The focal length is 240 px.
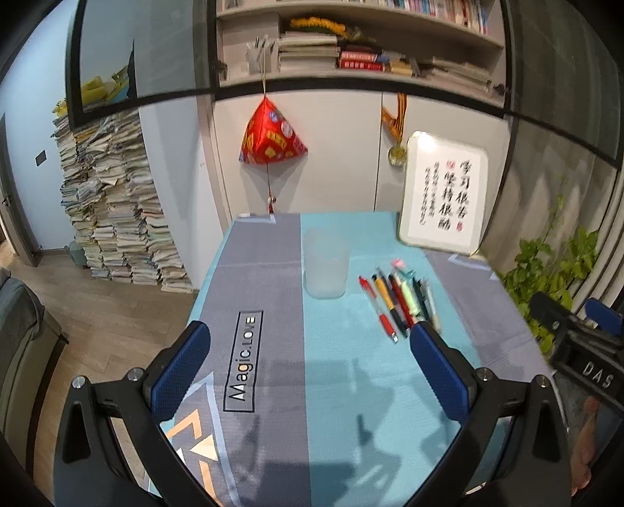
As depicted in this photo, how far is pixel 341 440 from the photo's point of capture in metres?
0.202

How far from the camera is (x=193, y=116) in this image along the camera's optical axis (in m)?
0.550

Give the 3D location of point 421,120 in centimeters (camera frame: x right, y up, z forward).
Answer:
(33.8, 42.1, 60.9)

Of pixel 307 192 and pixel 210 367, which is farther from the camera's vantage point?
pixel 307 192

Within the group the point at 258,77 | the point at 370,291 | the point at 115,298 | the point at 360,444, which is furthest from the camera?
the point at 115,298

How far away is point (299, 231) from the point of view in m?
0.530

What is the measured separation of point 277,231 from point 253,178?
1.042ft

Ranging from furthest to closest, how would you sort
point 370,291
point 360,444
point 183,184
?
point 183,184, point 370,291, point 360,444

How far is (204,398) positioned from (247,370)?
0.234ft

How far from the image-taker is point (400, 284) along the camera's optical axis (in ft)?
1.241

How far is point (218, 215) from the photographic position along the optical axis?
2.516 feet

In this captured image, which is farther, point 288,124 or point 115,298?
point 115,298

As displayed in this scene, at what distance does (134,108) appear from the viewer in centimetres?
28.4

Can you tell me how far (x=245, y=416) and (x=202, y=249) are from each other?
2.462 feet

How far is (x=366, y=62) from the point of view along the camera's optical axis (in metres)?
0.525

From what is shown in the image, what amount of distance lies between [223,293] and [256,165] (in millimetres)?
488

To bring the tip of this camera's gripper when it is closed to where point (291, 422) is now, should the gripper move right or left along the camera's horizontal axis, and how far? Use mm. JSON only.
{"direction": "left", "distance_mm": 24}

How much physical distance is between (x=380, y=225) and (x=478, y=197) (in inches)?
9.55

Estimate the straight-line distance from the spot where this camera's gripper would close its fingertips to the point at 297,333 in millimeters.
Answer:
209

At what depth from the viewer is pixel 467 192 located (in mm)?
418

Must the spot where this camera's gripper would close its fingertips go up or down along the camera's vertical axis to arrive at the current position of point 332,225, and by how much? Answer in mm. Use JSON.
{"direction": "up", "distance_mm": 103}

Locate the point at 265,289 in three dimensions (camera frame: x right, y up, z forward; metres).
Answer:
(-0.080, -0.058, 0.393)

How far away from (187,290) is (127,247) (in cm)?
40.4

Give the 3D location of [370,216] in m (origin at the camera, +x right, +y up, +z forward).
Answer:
(0.143, 0.096, 0.579)

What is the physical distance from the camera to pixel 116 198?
31.55 inches

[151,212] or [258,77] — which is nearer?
[258,77]

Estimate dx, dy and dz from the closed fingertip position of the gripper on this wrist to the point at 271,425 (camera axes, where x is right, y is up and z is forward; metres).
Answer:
(-0.047, -0.159, 0.087)
